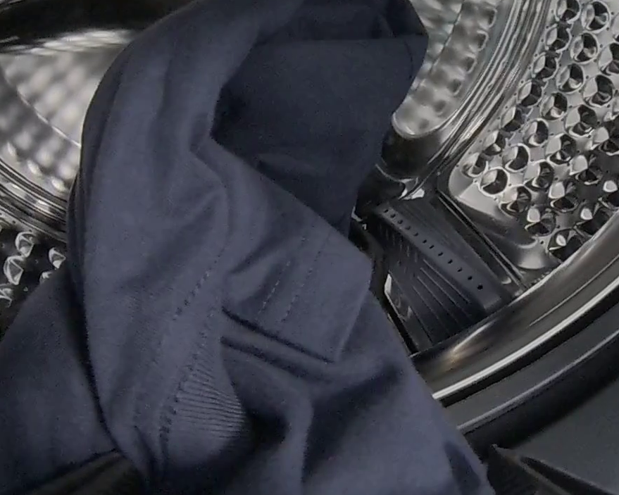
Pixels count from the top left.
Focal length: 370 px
(1) How far off is the spot at pixel (515, 2) from whoever took this picture? [cm] No need to be exact. Format: JSON
Solution: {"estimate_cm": 24}
(2) Could you estimate how far the spot at pixel (432, 122) is from the camera? [cm] No need to be exact. Format: JSON
Solution: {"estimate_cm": 31}
(3) The spot at pixel (594, 362) and the spot at pixel (551, 36): which one is nearer to the camera? Format: JSON
Solution: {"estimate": "spot at pixel (594, 362)"}
(4) Which is farther away in this picture, the spot at pixel (543, 48) or the spot at pixel (532, 313)? Format: JSON
Solution: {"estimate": "spot at pixel (543, 48)"}
(5) what is distance of the spot at pixel (590, 318) to the camera
[cm] No need to be exact. Format: JSON
Solution: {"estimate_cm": 12}
(6) Now find how far the spot at pixel (432, 122) is from the spot at pixel (532, 313). [cm] No need to be exact. Format: JSON
Solution: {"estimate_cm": 22}
(7) Roughly how far is the spot at pixel (551, 36) from the spot at pixel (590, 318) in the actual scene? [cm] No need to be exact. Format: JSON
Solution: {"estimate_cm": 25}
